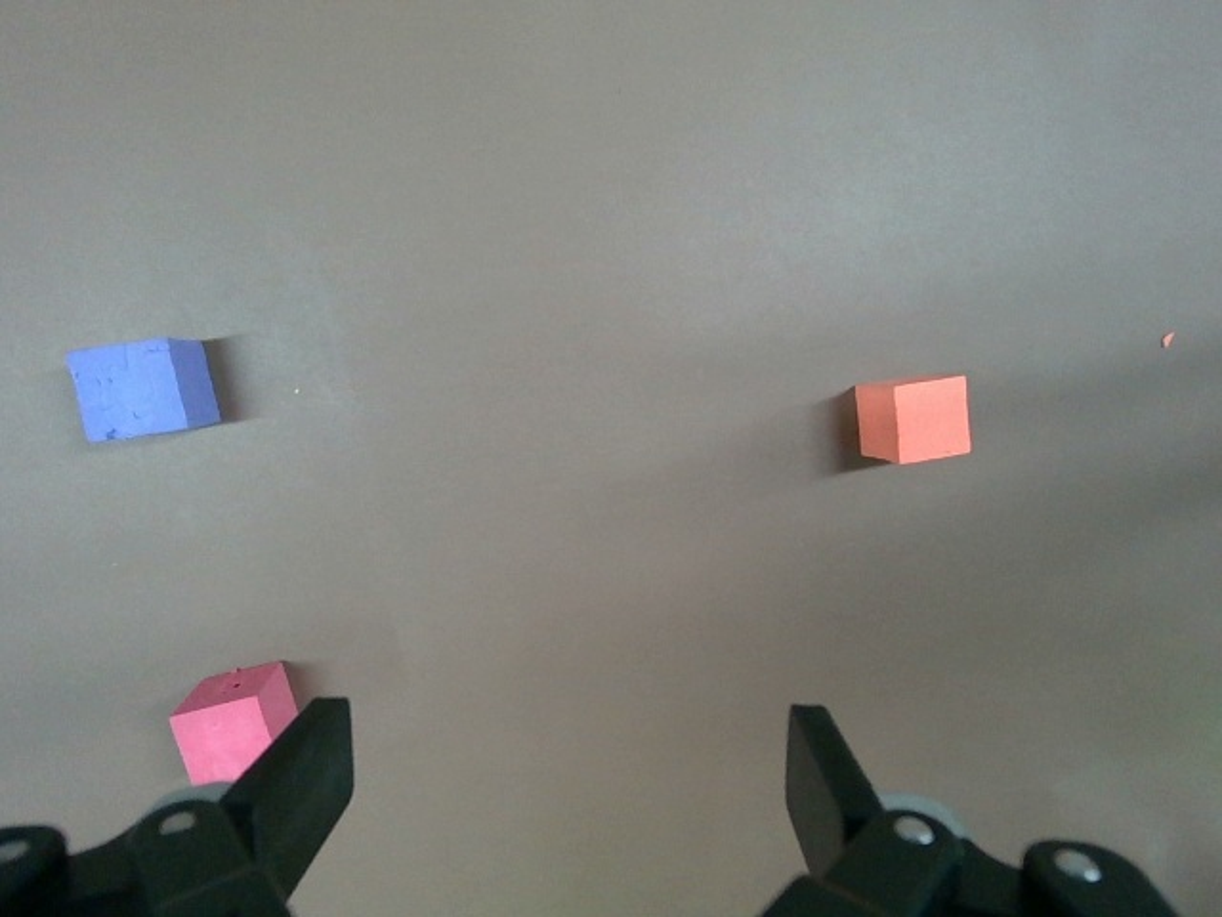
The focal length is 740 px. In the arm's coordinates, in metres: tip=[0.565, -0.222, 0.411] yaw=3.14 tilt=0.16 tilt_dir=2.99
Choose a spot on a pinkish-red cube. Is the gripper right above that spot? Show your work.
Pinkish-red cube: pixel (235, 711)
Going straight down, the gripper lands at: (520, 490)
Offset right in the picture ≈ -0.203 m
Offset up in the picture ≈ -0.139 m
Picture right, in the arm's axes = (cos(yaw), sin(yaw)) = (cos(3.14), sin(3.14)) = (-1.000, 0.002)
Picture up, in the arm's axes = (-sin(yaw), cos(yaw)) = (-0.002, -1.000)
Move = offset right × picture right + offset up × picture up = -0.203 × (-1.000, 0.002) + (-0.139) × (-0.002, -1.000) = (0.203, 0.139) m
Goal = tip + move = (0.565, -0.222) + (0.203, 0.139) = (0.768, -0.083) m
Length of the move = √(0.203² + 0.139²) = 0.246 m
Lined up (within 0.02 m)? 0.246 ≥ 0.02, so no
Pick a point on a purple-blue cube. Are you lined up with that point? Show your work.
Purple-blue cube: pixel (142, 386)
Going straight down, the gripper lands at: (520, 490)
Offset right in the picture ≈ -0.239 m
Offset up in the picture ≈ 0.085 m
Picture right, in the arm's axes = (cos(yaw), sin(yaw)) = (cos(3.14), sin(3.14)) = (-1.000, 0.002)
Picture up, in the arm's axes = (-sin(yaw), cos(yaw)) = (-0.002, -1.000)
Move = offset right × picture right + offset up × picture up = -0.239 × (-1.000, 0.002) + 0.085 × (-0.002, -1.000) = (0.239, -0.085) m
Goal = tip + move = (0.565, -0.222) + (0.239, -0.085) = (0.804, -0.307) m
Length of the move = √(0.239² + (-0.085)²) = 0.254 m
Lined up (within 0.02 m)? 0.254 ≥ 0.02, so no
